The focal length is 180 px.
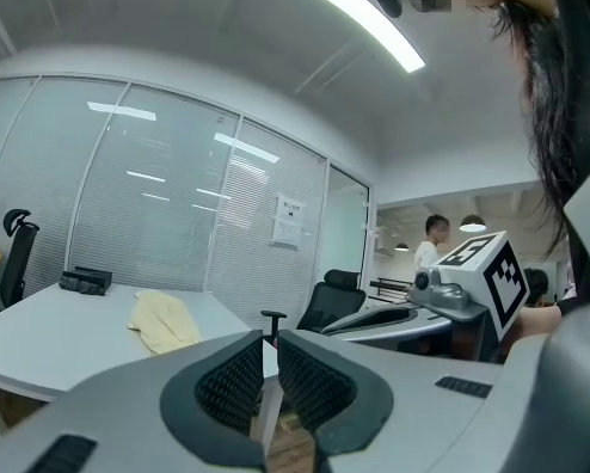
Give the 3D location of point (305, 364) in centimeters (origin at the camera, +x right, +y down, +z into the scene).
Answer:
(0.7, 6.8, 8.4)

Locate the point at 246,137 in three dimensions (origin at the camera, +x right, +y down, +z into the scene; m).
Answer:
(-0.423, -0.922, 1.519)

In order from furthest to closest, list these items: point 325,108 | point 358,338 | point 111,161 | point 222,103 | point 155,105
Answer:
point 325,108
point 222,103
point 155,105
point 111,161
point 358,338

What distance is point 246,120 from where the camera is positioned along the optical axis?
1524 millimetres

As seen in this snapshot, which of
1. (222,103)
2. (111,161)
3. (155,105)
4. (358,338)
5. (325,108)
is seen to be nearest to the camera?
(358,338)

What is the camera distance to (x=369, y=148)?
2.72 metres

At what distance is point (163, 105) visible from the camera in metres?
1.07

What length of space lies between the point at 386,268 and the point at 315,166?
12.441ft

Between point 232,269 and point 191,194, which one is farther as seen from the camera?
point 232,269

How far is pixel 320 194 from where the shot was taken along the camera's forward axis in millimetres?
2000

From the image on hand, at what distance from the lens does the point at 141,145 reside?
0.99m

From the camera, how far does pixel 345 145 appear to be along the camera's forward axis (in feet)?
7.74

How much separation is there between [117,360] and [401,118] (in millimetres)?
3999

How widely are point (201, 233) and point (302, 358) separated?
1.37 metres

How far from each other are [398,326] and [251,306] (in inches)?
59.52

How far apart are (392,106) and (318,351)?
3.71m

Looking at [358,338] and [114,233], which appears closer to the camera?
[358,338]

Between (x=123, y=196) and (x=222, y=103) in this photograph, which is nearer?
(x=123, y=196)

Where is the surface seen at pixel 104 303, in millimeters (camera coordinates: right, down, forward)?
(-830, 298, 500)

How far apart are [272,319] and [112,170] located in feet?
5.59

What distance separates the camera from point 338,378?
0.07 meters

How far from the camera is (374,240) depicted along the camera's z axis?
101.63 inches

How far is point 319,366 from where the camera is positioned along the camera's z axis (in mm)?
76
